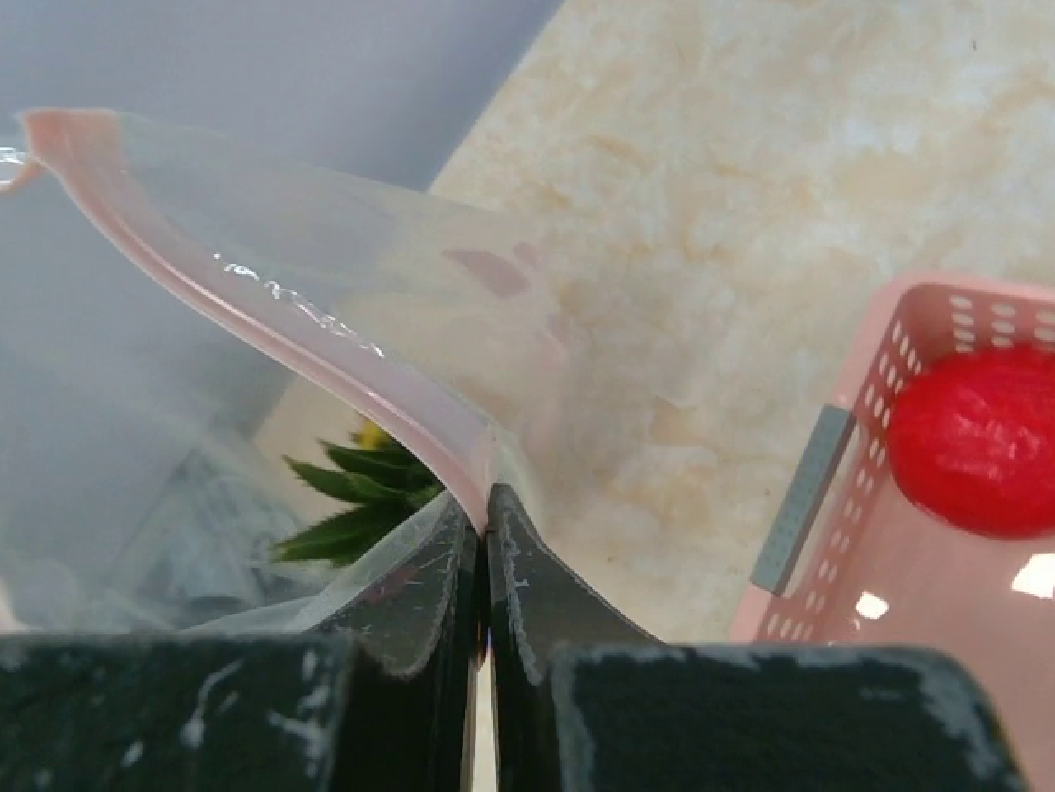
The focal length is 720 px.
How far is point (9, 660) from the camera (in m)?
0.03
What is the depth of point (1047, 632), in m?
0.29
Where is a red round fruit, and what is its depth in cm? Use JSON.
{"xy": [991, 421], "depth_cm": 26.1}
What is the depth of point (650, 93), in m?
0.51
